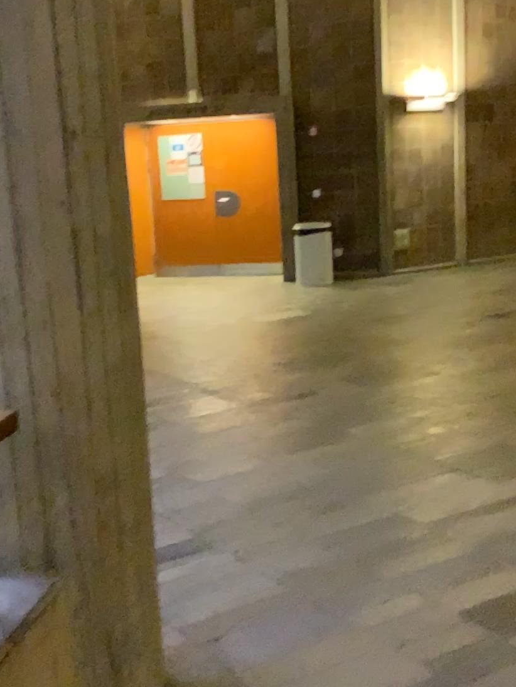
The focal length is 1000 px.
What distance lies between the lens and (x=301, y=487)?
4486 millimetres

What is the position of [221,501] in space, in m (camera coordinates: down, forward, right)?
(0.69, 4.37, -0.16)

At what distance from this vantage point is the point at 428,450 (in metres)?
4.91

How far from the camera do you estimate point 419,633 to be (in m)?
3.06

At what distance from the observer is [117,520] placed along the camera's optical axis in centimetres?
256

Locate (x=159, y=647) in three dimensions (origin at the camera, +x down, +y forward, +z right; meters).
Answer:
(0.91, 3.01, -0.29)

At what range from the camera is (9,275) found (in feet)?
7.63

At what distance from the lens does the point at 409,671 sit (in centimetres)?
284

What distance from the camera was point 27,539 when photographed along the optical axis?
2.44 meters

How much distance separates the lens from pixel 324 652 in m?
2.98

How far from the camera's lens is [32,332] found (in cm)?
236

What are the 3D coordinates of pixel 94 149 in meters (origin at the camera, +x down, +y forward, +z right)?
(-0.46, 2.35, -0.38)
